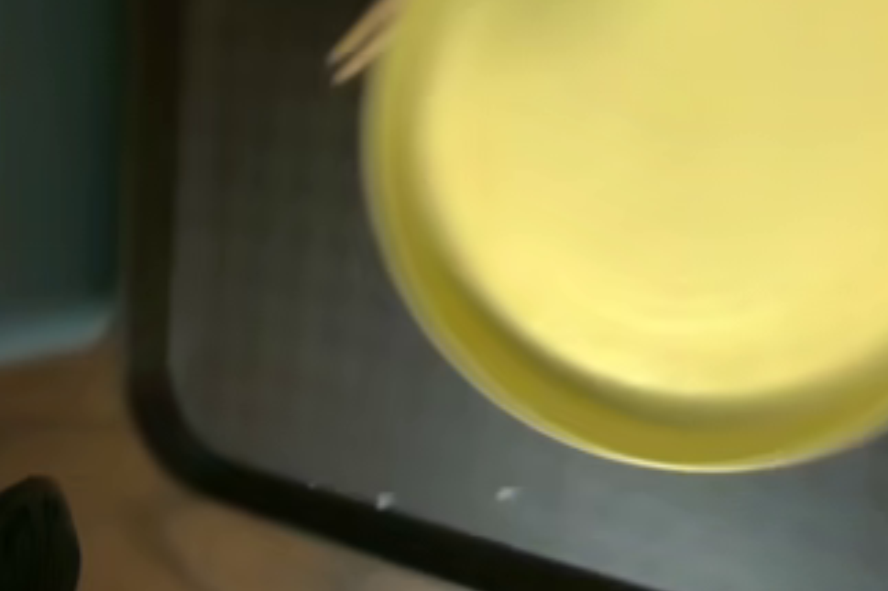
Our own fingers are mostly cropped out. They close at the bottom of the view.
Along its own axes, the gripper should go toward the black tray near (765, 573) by eight centimetres right and thirteen centimetres down.
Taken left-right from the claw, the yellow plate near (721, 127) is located six centimetres right.
